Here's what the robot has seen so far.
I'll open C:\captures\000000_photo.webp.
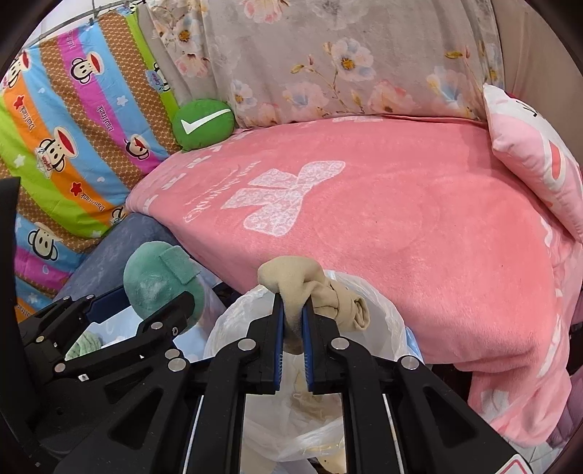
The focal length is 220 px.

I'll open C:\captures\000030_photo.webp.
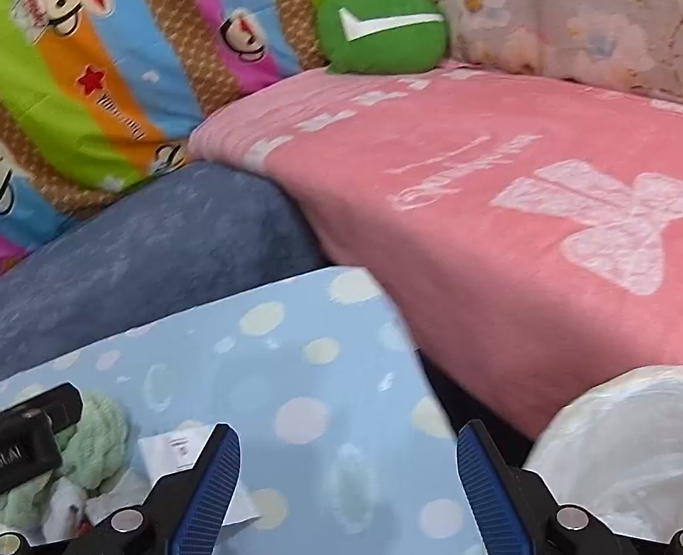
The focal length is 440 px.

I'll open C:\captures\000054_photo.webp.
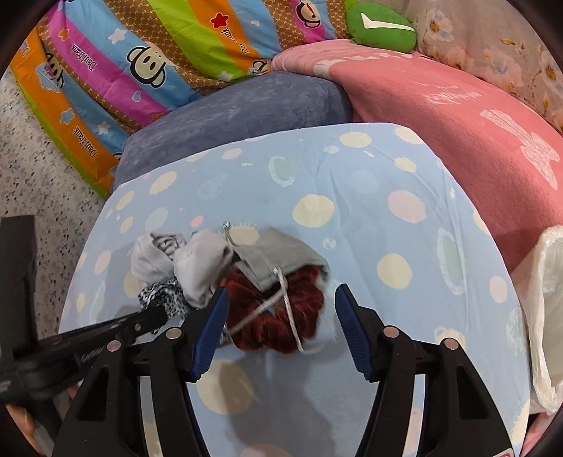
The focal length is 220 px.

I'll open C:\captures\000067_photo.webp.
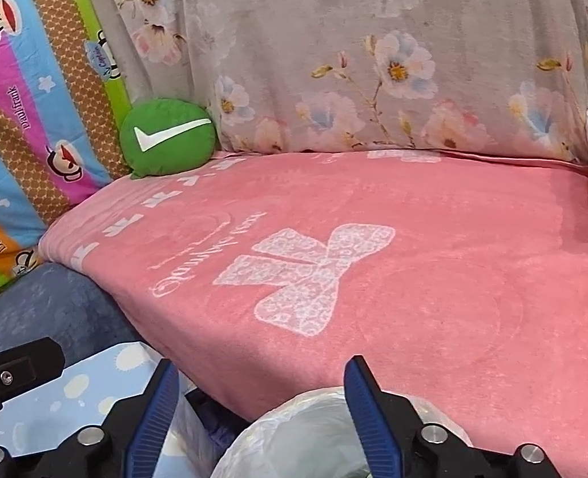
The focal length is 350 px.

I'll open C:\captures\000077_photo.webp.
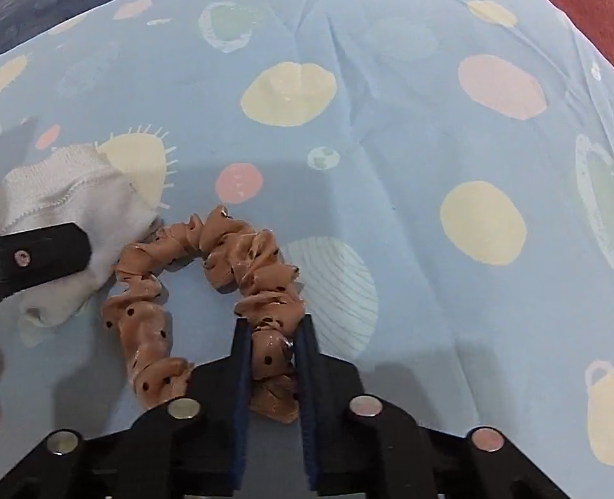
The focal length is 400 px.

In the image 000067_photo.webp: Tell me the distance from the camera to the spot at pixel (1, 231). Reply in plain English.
The spot at pixel (1, 231) is at a depth of 0.818 meters.

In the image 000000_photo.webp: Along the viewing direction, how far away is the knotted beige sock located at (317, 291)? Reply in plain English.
Seen from the camera, the knotted beige sock located at (317, 291) lies at a depth of 0.121 meters.

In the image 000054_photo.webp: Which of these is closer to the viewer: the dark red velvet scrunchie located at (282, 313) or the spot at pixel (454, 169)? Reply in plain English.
Of the two, the dark red velvet scrunchie located at (282, 313) and the spot at pixel (454, 169), the one nearest the camera is the dark red velvet scrunchie located at (282, 313).

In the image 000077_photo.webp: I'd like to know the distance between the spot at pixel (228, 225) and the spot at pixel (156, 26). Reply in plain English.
distance from the spot at pixel (228, 225) to the spot at pixel (156, 26) is roughly 0.191 meters

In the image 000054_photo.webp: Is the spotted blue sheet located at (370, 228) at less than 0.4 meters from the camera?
Yes.

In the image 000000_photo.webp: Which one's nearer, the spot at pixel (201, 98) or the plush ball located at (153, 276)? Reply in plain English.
Between the spot at pixel (201, 98) and the plush ball located at (153, 276), the one closer to the camera is the plush ball located at (153, 276).

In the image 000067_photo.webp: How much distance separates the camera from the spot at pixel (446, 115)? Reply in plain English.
The distance from the camera to the spot at pixel (446, 115) is 0.776 meters.

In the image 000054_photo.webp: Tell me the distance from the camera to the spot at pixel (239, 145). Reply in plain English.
As far as I can tell, the spot at pixel (239, 145) is 0.355 meters from the camera.

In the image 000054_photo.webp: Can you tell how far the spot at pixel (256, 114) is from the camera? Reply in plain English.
From the lens, the spot at pixel (256, 114) is about 0.496 meters away.

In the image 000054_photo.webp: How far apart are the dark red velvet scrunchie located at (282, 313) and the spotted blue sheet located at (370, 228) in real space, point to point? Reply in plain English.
The 3D distance between the dark red velvet scrunchie located at (282, 313) and the spotted blue sheet located at (370, 228) comes to 0.123 meters.

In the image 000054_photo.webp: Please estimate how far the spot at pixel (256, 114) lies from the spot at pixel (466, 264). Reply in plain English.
The distance separating the spot at pixel (256, 114) and the spot at pixel (466, 264) is roughly 0.542 meters.

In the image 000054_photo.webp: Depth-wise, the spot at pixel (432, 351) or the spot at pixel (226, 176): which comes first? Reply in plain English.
Between the spot at pixel (432, 351) and the spot at pixel (226, 176), the lens is nearest to the spot at pixel (432, 351).

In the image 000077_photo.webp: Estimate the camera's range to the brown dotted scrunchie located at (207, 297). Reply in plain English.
From where the picture was taken, the brown dotted scrunchie located at (207, 297) is about 0.135 meters away.

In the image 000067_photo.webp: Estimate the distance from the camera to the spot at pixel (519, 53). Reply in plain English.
The z-distance from the camera to the spot at pixel (519, 53) is 0.582 meters.

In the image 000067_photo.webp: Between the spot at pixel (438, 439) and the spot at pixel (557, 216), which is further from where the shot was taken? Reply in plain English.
Of the spot at pixel (557, 216) and the spot at pixel (438, 439), the more remote from the camera is the spot at pixel (557, 216).

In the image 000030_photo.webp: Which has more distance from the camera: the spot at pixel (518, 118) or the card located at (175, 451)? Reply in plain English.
Checking the card located at (175, 451) against the spot at pixel (518, 118), the farther from the camera turns out to be the spot at pixel (518, 118).

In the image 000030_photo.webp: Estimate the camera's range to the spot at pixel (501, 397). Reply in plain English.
Measured from the camera, the spot at pixel (501, 397) is 0.483 meters away.

